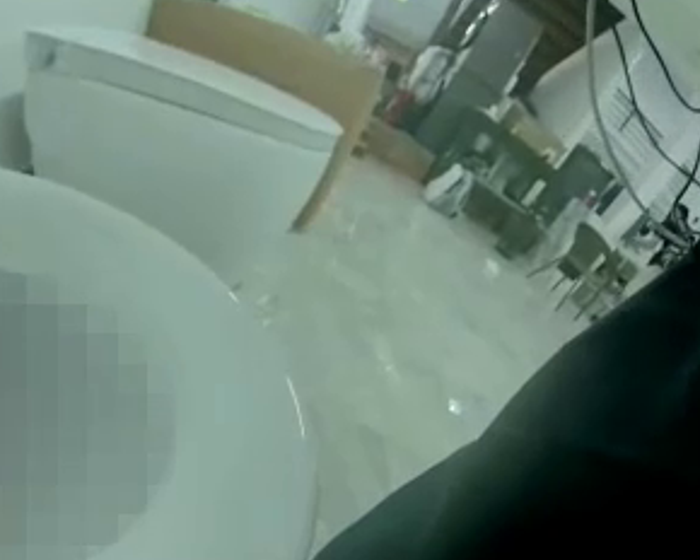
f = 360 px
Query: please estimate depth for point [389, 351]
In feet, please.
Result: 3.7 feet
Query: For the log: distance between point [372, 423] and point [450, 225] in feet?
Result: 8.0 feet
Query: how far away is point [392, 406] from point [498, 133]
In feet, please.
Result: 11.4 feet
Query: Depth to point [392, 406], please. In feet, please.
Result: 3.1 feet
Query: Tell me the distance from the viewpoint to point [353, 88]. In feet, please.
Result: 4.1 feet
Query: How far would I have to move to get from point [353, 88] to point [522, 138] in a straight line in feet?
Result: 9.7 feet
